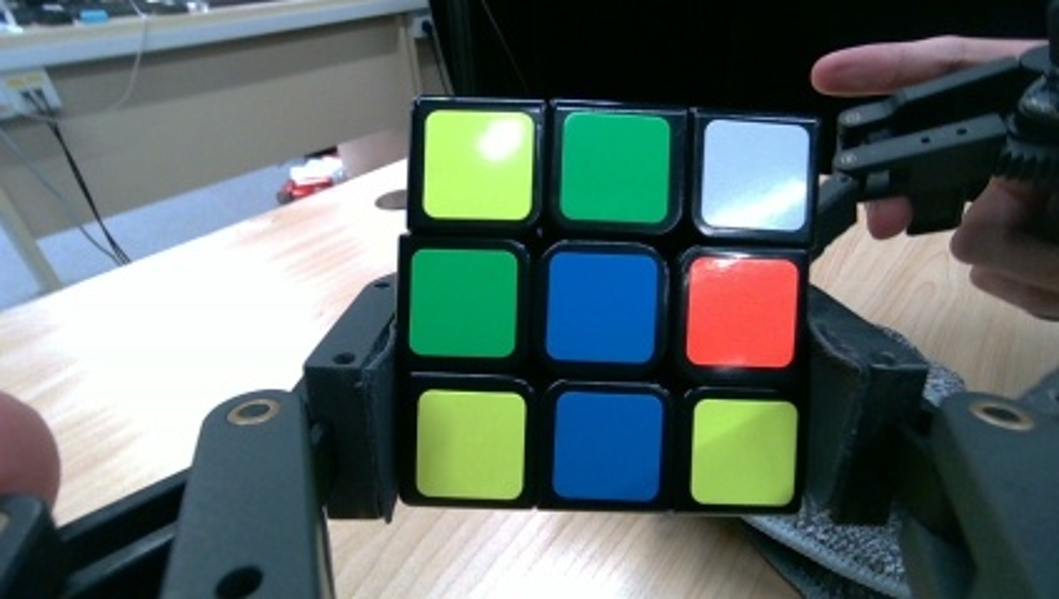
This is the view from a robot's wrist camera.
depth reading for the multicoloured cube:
3in
